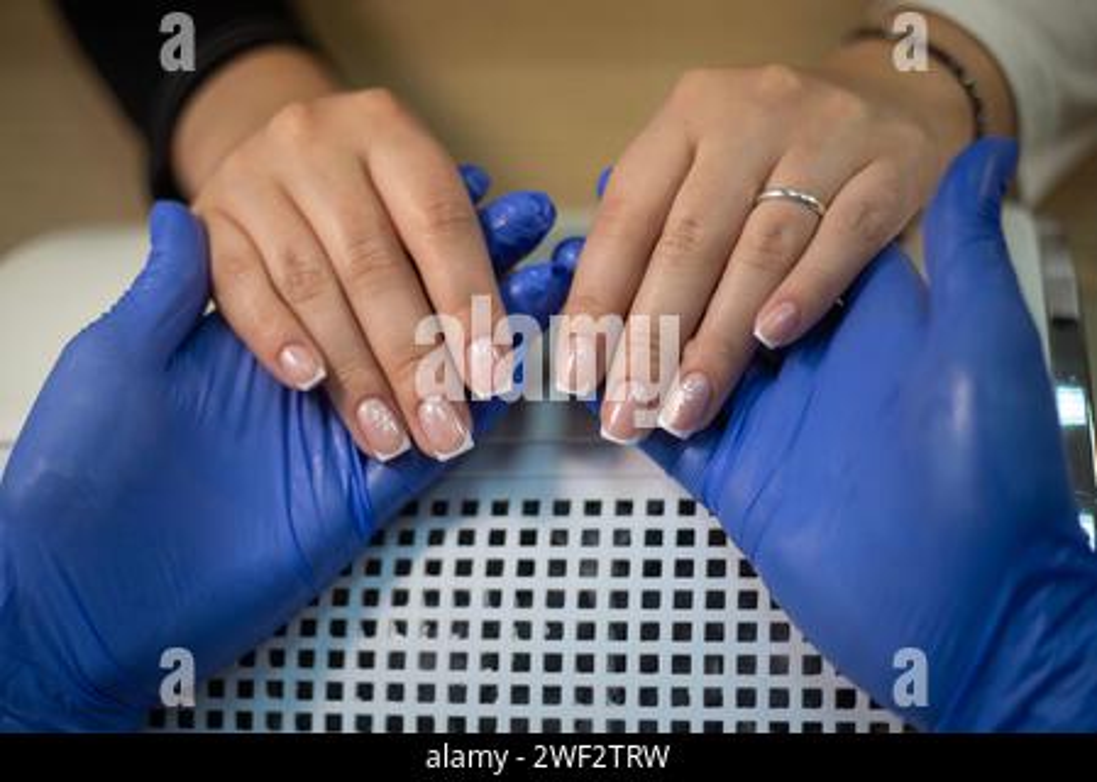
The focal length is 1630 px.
Operator: Work out how long the silver ring is. Give it in centimetres. Tell me briefly.
Robot: Approximately 1.9 centimetres.
Operator: What distance is the silver ring from the camera at in centimetres? Tell me briefly.
Robot: Its depth is about 47.3 centimetres.
Operator: What is the direct line distance between the silver ring seen at (795, 199) and the black bracelet seen at (946, 64) in centimetres? Tell me briefly.
Robot: roughly 10.4 centimetres
Operator: Need depth of the black bracelet from the camera. Give it in centimetres. Tell me briefly.
Robot: About 54.0 centimetres.
